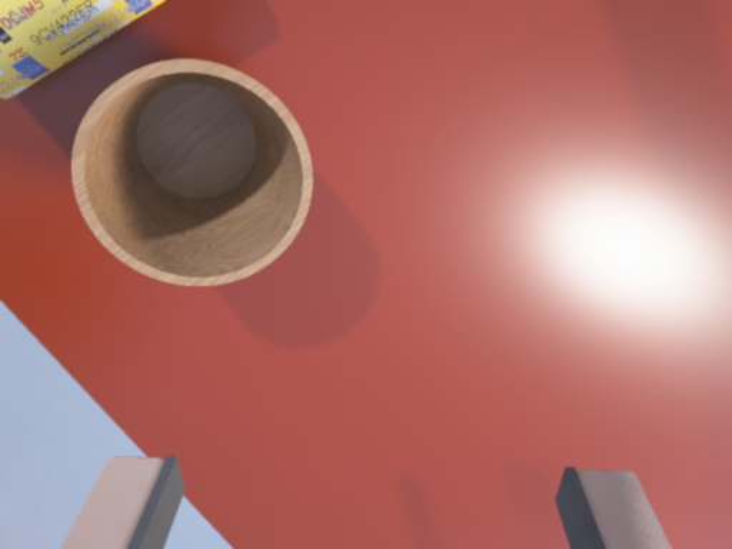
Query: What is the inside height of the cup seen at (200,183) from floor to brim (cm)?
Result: About 9 cm
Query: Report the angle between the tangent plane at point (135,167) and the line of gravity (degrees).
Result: About 14°
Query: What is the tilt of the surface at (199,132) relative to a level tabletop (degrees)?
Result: About 0°
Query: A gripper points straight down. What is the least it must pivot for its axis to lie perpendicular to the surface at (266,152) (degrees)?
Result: About 77°
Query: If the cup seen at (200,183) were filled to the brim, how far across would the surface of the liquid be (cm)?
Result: About 9 cm
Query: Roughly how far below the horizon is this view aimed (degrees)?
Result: About 60°
